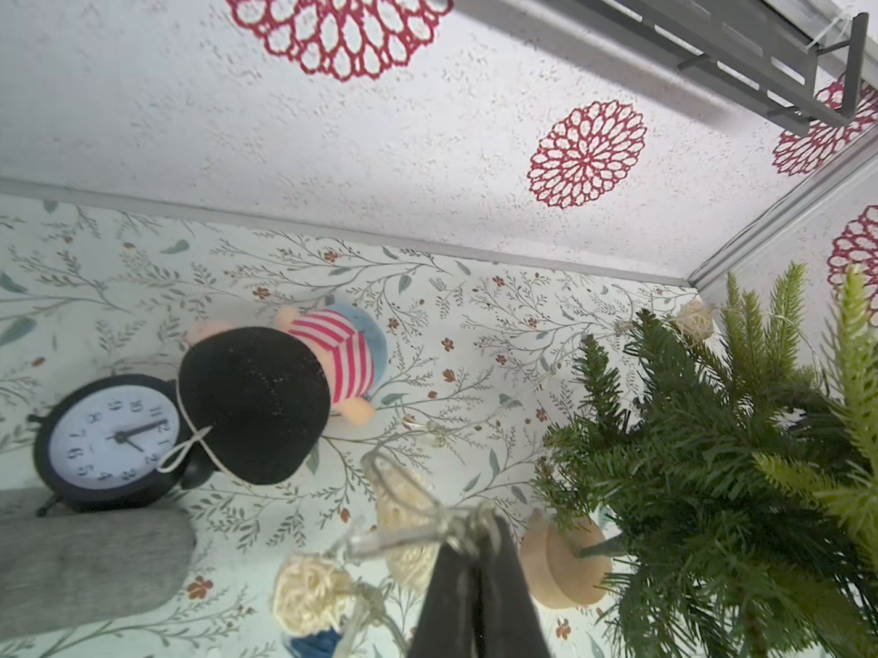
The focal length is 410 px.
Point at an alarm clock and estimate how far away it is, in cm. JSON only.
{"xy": [106, 438], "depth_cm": 29.0}
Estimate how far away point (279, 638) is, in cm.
30.1
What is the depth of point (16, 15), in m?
0.342
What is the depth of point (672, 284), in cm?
80.2
